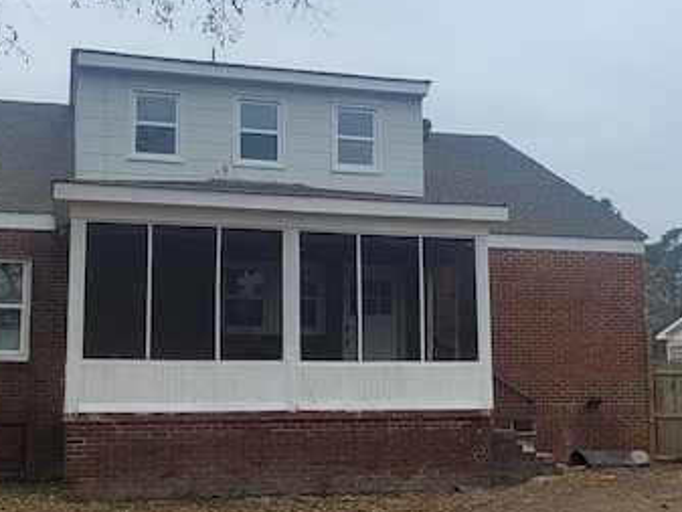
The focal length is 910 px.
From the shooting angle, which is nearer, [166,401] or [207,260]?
[166,401]

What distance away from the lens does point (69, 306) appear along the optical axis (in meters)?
10.8

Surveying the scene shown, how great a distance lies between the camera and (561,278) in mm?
15453

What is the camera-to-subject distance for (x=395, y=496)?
11359 mm

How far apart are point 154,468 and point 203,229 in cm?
316

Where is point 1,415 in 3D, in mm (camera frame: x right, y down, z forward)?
(-4837, 2274, 12736)

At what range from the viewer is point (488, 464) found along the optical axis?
12204mm

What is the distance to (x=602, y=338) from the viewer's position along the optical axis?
50.5 ft

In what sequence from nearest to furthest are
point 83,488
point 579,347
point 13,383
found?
point 83,488, point 13,383, point 579,347

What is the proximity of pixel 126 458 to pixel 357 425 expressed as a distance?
9.61 ft

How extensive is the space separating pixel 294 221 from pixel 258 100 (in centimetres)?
343

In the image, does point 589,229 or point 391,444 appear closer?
point 391,444

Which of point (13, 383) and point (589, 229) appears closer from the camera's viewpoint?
point (13, 383)

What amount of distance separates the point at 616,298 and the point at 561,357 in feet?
4.63

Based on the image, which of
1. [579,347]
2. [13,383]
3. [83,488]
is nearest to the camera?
[83,488]

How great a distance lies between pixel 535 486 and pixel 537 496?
85 centimetres

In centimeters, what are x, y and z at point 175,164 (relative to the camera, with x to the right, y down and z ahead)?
(-255, -140, 1393)

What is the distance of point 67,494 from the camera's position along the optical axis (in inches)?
418

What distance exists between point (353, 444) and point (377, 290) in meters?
3.91

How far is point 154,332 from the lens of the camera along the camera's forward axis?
44.4 ft

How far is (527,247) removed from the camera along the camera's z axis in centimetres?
1534

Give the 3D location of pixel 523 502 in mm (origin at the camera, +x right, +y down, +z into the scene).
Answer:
(2150, 2929, 10929)

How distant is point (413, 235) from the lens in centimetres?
1232
